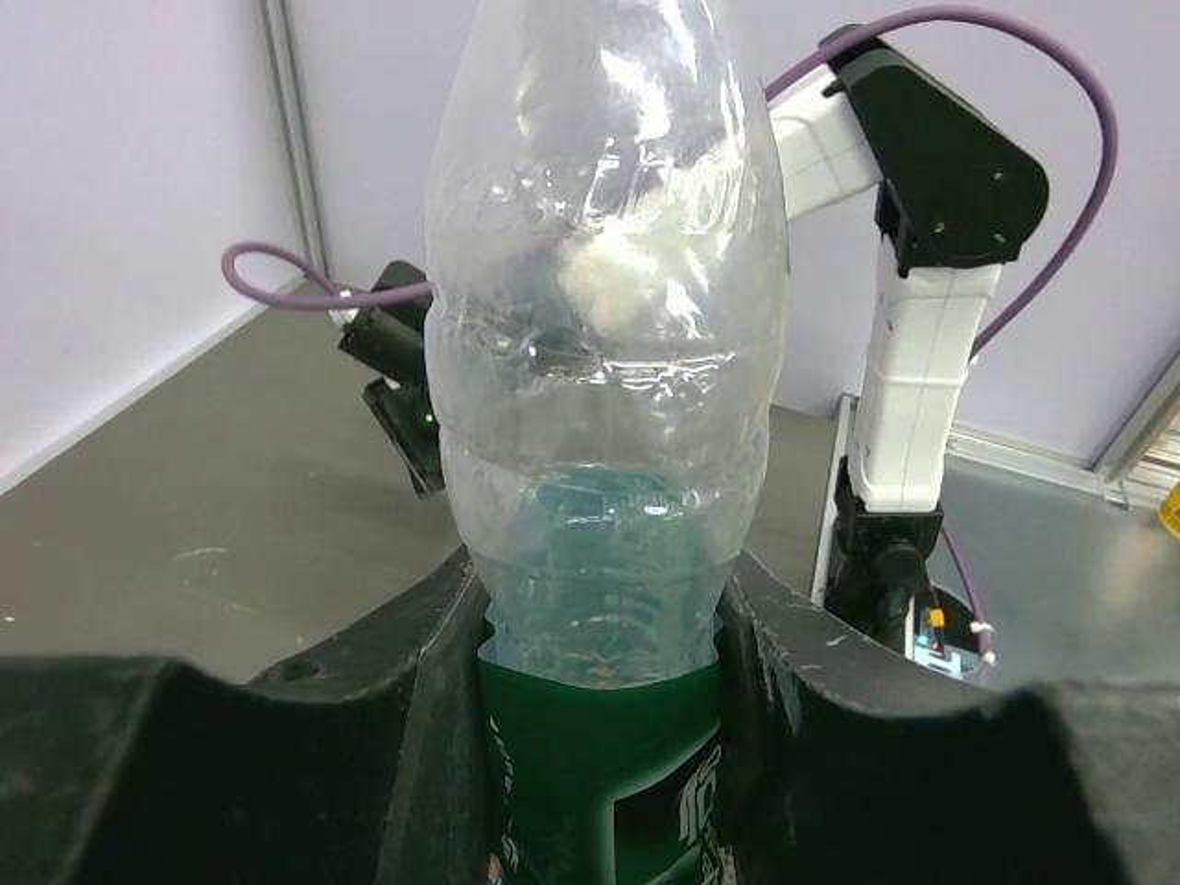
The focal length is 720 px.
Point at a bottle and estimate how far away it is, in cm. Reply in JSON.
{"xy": [609, 216], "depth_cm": 8.4}
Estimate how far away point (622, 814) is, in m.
0.097
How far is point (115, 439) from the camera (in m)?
0.704
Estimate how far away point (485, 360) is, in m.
0.089
